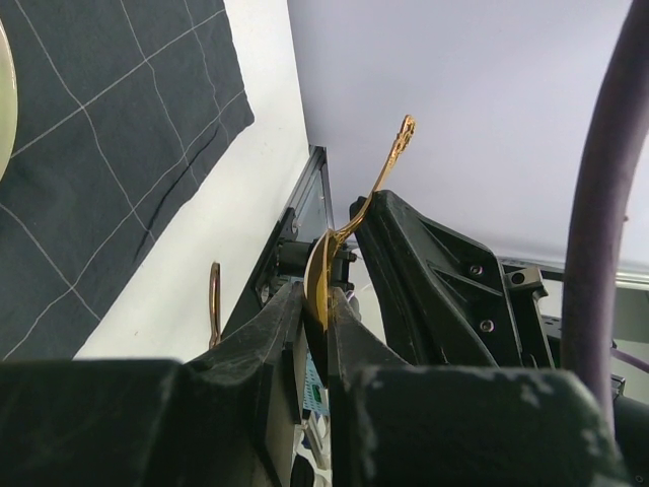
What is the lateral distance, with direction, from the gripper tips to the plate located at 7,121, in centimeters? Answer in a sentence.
I need to move sideways to line up with the plate located at 7,121, and the move is 18.1cm left.

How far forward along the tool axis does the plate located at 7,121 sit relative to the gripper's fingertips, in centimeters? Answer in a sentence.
To be level with the plate located at 7,121, the gripper must still advance 11.3cm.

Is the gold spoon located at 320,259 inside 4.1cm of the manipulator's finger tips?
yes

